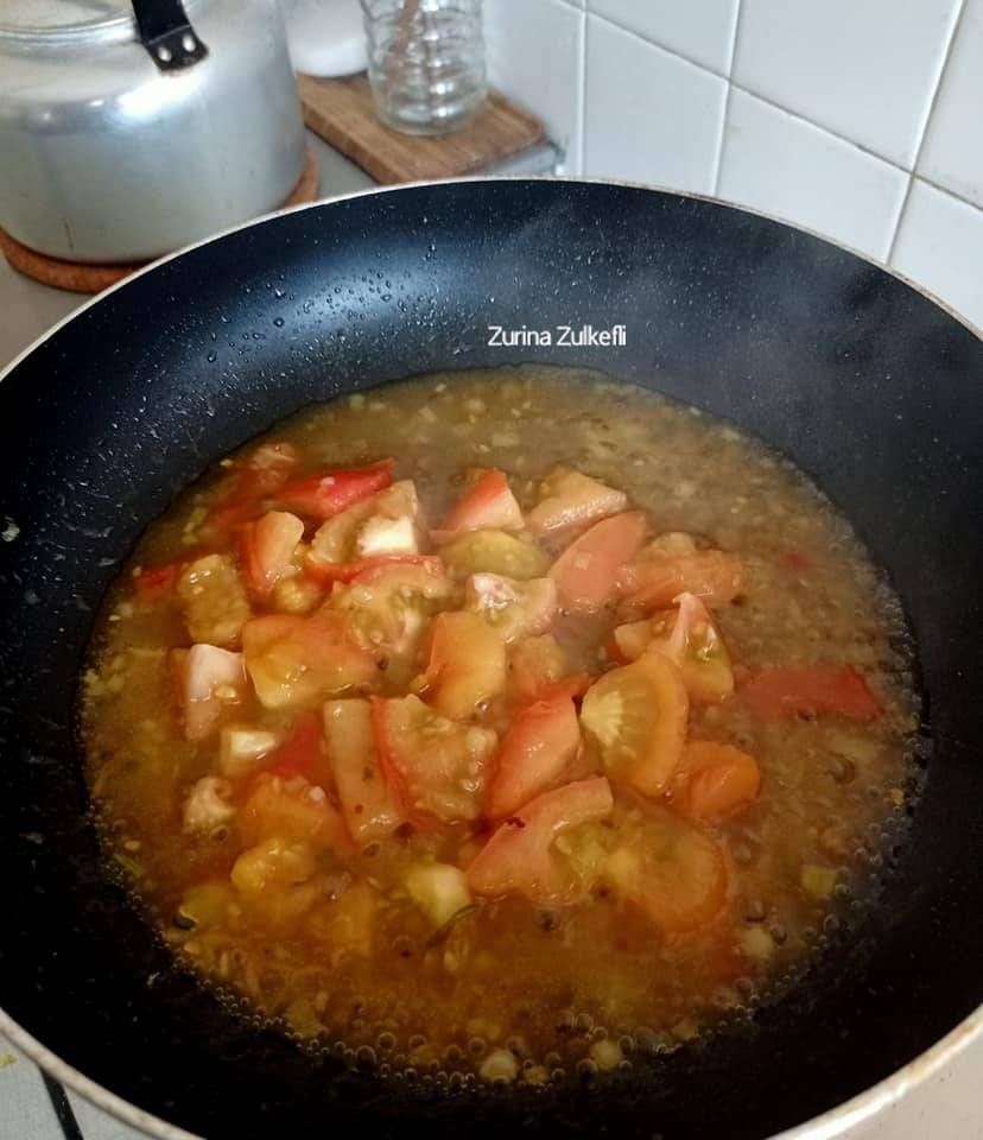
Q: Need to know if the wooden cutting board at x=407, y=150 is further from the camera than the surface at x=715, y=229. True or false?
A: True.
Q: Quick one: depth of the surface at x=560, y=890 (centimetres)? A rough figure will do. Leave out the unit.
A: 81
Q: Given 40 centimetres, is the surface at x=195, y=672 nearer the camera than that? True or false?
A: False.
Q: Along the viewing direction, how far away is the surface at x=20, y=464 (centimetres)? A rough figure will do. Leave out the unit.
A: 91
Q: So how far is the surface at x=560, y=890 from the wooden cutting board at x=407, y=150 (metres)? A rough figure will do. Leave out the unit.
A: 0.57
